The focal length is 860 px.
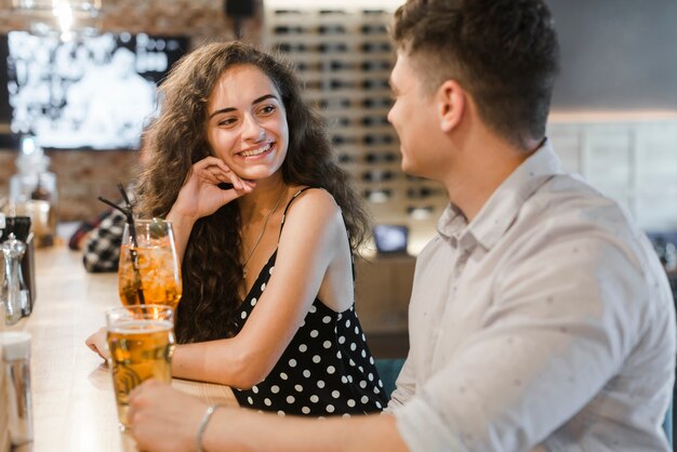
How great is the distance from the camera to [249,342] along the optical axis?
163cm

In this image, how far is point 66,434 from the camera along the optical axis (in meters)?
1.25

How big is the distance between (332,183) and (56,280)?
115cm

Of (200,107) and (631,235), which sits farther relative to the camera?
(200,107)

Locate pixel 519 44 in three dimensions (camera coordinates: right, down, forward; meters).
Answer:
(0.24, -0.24, 1.14)

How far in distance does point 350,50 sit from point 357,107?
426 millimetres

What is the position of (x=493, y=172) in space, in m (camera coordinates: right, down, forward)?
(0.22, -0.08, 1.23)

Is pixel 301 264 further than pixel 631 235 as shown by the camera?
Yes

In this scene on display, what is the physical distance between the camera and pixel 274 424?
1074mm

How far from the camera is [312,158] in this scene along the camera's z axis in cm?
215

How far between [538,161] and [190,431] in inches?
23.4

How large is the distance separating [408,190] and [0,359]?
556 cm

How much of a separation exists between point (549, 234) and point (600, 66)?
220 inches

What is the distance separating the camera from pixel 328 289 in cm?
191

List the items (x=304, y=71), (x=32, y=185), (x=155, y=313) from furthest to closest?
(x=304, y=71)
(x=32, y=185)
(x=155, y=313)

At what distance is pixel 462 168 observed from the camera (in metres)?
1.24

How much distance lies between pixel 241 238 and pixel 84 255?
1.08 metres

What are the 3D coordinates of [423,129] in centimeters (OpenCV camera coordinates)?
(12, -14, 123)

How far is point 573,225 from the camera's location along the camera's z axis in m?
1.06

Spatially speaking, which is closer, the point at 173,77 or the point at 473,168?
the point at 473,168

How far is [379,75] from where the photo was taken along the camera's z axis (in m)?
6.45

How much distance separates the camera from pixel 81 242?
3717 millimetres

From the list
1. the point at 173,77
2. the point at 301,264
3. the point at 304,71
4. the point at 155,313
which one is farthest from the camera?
the point at 304,71
